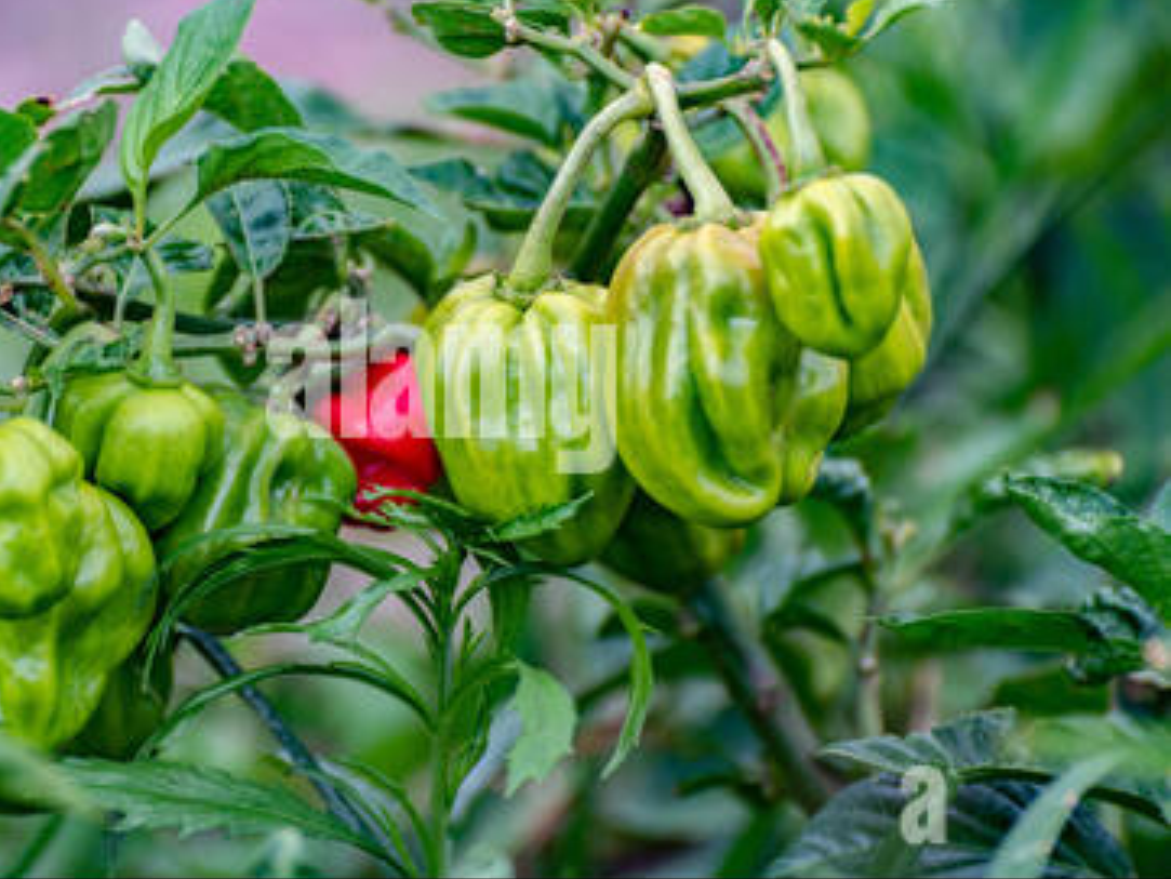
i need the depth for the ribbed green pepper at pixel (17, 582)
351mm
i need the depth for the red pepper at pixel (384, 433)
397mm
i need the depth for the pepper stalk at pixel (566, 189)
378mm
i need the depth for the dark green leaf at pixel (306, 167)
374mm
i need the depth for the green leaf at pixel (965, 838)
409mm
